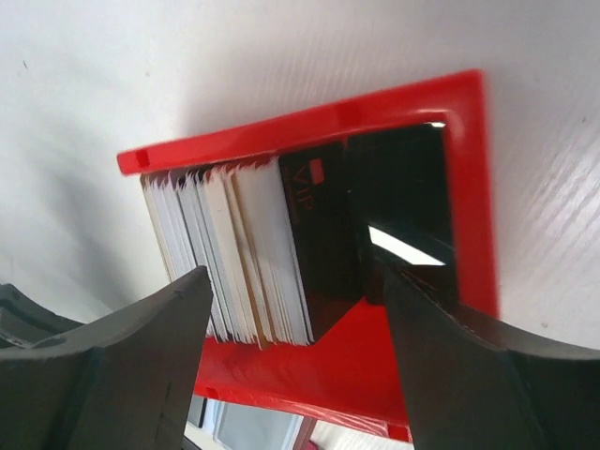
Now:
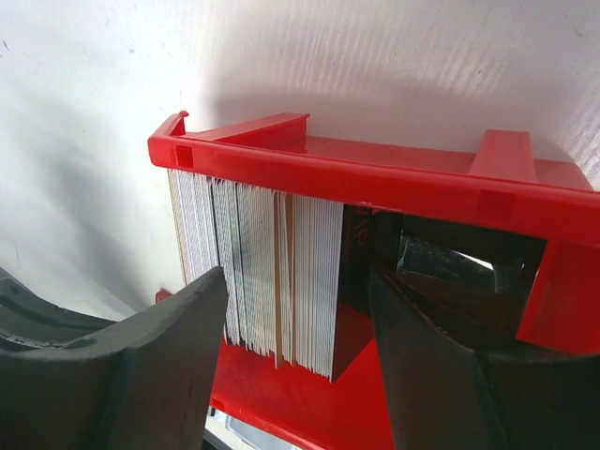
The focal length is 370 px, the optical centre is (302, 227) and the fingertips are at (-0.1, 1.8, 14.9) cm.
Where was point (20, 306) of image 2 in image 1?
[19, 310]
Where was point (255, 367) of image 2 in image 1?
[245, 357]
